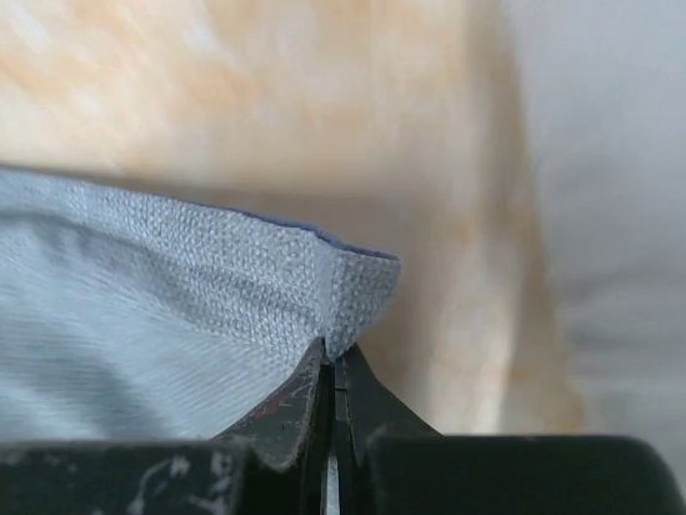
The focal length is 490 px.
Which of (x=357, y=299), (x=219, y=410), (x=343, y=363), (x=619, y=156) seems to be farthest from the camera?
(x=219, y=410)

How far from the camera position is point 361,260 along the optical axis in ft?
0.442

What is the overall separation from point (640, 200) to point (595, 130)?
0.028 meters

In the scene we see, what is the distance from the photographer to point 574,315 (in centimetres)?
17.1

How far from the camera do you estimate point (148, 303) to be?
0.616 ft

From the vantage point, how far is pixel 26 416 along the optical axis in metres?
0.216

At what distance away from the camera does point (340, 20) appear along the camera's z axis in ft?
0.554

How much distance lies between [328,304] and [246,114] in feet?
0.269

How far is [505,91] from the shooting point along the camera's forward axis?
0.164 metres

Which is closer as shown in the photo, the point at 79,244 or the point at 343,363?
the point at 343,363

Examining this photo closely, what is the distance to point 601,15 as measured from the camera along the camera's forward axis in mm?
155

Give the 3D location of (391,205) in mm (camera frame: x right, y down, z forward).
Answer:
(17, -18, 176)

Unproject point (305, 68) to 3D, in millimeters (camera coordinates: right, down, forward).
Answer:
(-13, -66, 173)

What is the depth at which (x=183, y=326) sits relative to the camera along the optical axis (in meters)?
0.188

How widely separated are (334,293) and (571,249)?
8.8cm

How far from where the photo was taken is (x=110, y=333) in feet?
0.653

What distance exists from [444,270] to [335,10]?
3.82 inches

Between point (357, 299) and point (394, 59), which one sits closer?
point (357, 299)

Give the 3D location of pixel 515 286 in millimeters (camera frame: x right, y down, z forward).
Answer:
(61, 11, 173)

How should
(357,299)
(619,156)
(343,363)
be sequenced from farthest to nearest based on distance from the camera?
(619,156) > (357,299) > (343,363)

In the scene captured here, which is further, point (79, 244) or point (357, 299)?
point (79, 244)

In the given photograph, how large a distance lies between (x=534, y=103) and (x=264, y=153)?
95 millimetres

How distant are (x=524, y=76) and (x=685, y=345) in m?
0.108
